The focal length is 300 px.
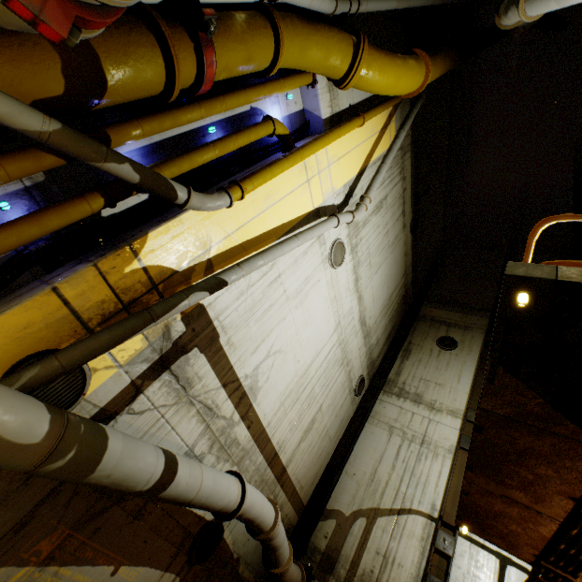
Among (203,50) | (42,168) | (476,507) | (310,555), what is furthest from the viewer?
(310,555)

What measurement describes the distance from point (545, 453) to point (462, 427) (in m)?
7.41

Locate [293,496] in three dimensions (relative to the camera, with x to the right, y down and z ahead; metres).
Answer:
(0.06, 5.82, 8.42)

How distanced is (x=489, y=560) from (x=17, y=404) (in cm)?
1059

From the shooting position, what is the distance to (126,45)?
313cm

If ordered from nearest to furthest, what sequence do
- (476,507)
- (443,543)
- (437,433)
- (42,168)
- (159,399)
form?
1. (42,168)
2. (159,399)
3. (476,507)
4. (443,543)
5. (437,433)

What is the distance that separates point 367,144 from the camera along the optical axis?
851cm

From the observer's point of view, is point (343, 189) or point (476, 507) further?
point (343, 189)

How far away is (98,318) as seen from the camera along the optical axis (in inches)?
140

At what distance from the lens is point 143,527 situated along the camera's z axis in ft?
14.9

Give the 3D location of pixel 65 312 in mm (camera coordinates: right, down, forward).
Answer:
(-2495, 233, 3279)

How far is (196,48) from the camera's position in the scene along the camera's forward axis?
3725 mm

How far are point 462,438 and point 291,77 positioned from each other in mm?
11135

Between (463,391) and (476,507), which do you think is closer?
(476,507)

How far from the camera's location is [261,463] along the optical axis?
22.5 feet

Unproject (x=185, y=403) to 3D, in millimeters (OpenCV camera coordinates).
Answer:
(-1710, 1831, 4826)

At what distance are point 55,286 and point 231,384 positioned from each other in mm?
3343

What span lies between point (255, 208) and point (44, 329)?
354 cm

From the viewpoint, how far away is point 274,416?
6.98 m

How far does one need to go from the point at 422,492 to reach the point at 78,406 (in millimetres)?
9643

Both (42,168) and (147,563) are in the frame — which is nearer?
(42,168)

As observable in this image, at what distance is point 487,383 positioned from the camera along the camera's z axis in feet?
11.3

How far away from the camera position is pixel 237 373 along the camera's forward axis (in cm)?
570
